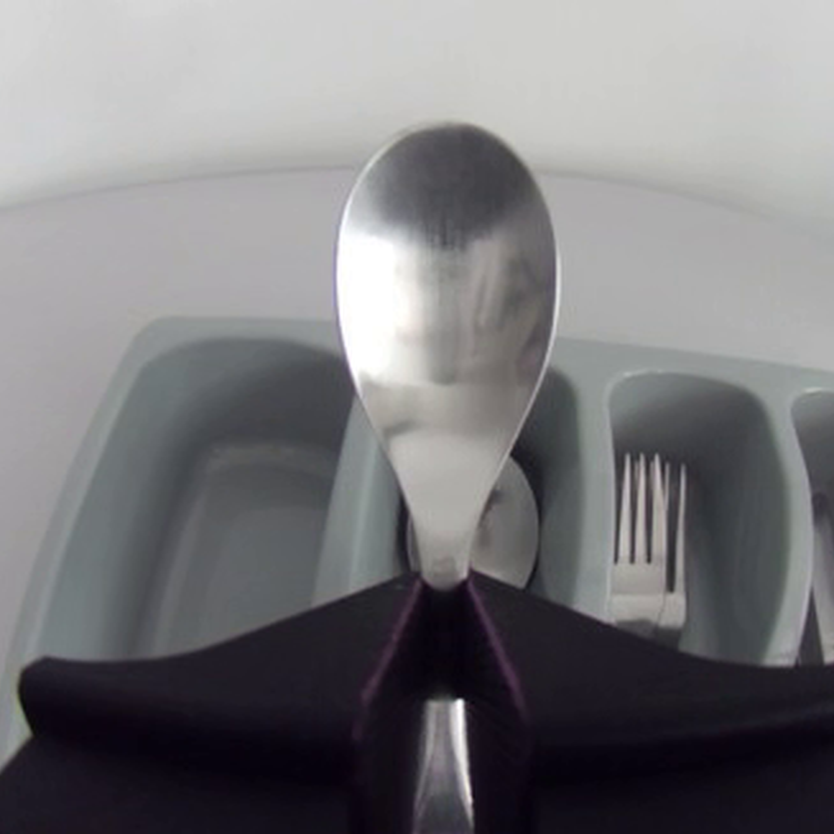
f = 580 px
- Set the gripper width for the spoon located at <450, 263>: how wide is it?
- 3.3 cm
